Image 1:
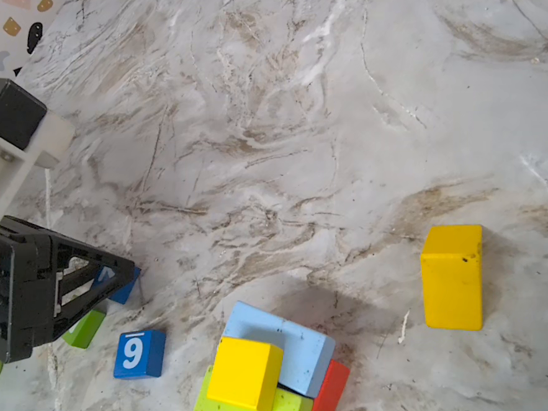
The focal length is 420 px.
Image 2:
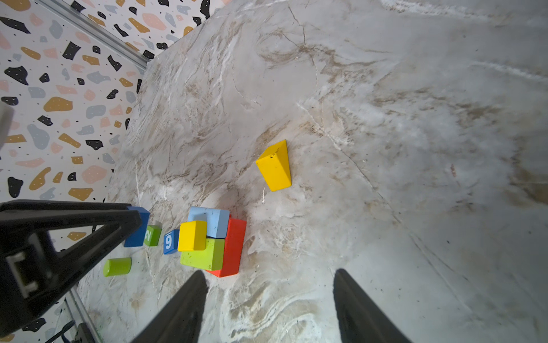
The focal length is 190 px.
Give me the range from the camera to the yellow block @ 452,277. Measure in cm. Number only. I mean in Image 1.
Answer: 21.7
